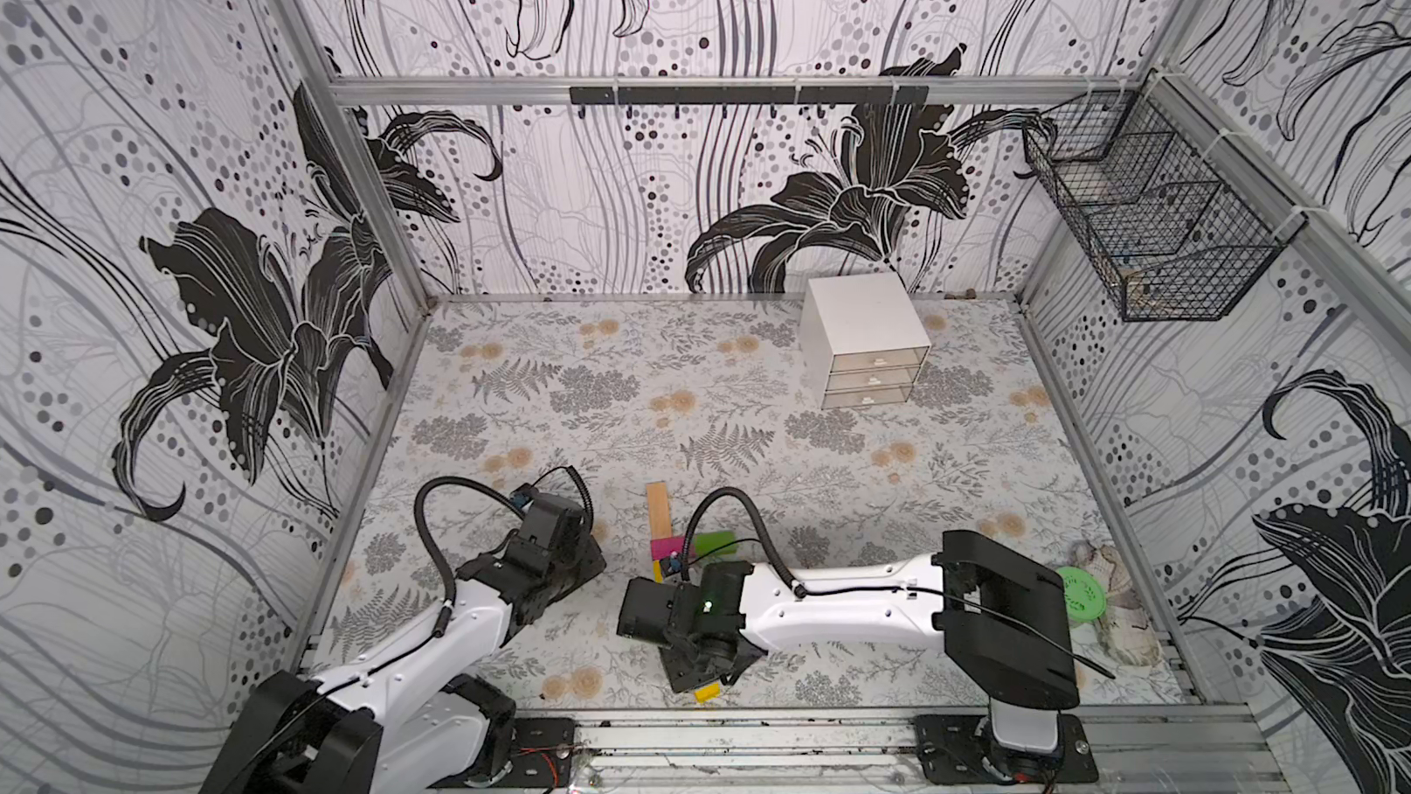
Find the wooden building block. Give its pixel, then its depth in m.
(659, 499), 0.956 m
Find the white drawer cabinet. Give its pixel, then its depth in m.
(865, 339), 0.981 m
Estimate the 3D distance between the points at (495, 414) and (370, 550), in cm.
27.2
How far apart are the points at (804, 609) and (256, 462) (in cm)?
71.8
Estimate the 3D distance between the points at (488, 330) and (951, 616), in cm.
96.1
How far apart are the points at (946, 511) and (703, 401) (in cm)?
41.4
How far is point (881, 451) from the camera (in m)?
1.020
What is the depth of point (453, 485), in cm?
77.4
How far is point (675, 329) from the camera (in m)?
1.196
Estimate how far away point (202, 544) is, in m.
0.730
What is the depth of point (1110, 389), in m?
1.046
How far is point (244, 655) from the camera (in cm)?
80.8
